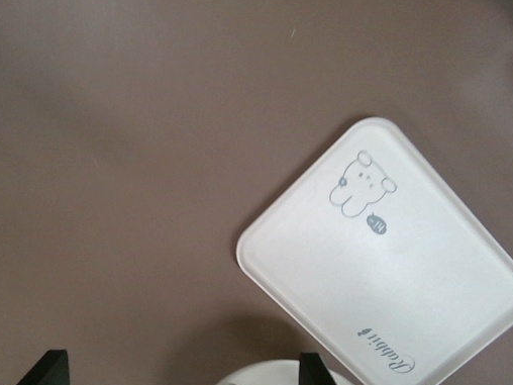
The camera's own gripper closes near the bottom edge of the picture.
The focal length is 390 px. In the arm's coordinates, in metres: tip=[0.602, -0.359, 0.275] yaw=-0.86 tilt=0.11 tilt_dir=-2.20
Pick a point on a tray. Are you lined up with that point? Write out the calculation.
Tray: at (386, 257)
Going straight down, the gripper lands at: (192, 233)
Gap right in the image ≈ 0.219 m
Gap up in the image ≈ -0.031 m
Image right, in the arm's axes = (cos(yaw), sin(yaw)) = (cos(-0.86), sin(-0.86)) = (0.652, -0.758)
Image up, in the arm's axes = (-sin(yaw), cos(yaw)) = (0.758, 0.652)
Move = gap right × image right + gap up × image up = 0.219 × (0.652, -0.758) + (-0.031) × (0.758, 0.652) = (0.119, -0.186) m
Target = tip + move = (0.602, -0.359) + (0.119, -0.186) = (0.721, -0.545) m
Length of the move = √(0.119² + (-0.186)²) = 0.221 m
Lined up (within 0.02 m)? 0.221 ≥ 0.02, so no
